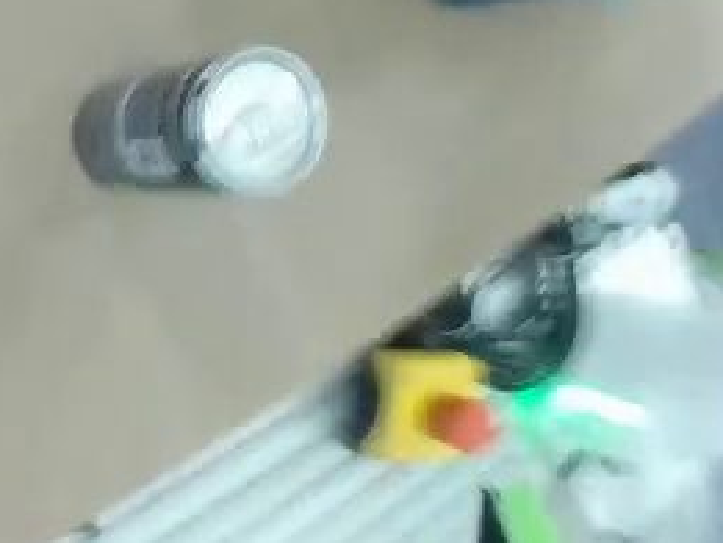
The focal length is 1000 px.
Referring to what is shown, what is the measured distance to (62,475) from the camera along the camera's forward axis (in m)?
0.47

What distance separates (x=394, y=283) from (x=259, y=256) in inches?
3.67

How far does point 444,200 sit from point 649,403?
0.982ft

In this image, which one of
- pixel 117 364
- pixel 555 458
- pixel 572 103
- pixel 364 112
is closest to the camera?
pixel 117 364

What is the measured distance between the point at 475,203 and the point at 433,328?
16.1 cm

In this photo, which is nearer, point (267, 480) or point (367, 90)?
point (367, 90)

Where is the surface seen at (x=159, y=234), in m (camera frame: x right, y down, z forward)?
(-0.101, -0.019, 0.494)

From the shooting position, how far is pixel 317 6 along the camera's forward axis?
0.54 meters

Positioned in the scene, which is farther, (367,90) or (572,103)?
(572,103)

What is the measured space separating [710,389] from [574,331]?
5.35 inches

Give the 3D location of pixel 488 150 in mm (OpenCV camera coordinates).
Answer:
(81, -74, 620)

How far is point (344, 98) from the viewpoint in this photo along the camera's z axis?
554mm

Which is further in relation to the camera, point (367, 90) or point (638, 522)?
point (638, 522)

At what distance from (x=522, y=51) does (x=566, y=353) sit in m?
0.29

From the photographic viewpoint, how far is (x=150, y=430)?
1.640 feet

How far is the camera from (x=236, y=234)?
20.46 inches

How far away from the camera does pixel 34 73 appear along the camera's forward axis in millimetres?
449

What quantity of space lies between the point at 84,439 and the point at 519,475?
0.48 meters

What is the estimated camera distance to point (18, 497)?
1.507 feet

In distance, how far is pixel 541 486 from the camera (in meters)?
0.86

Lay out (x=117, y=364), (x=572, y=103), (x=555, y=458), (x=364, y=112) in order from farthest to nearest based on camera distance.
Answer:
(x=555, y=458) → (x=572, y=103) → (x=364, y=112) → (x=117, y=364)

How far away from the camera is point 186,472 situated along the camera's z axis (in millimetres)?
668

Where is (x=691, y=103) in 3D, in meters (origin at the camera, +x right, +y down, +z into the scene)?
(0.259, -0.127, 0.747)
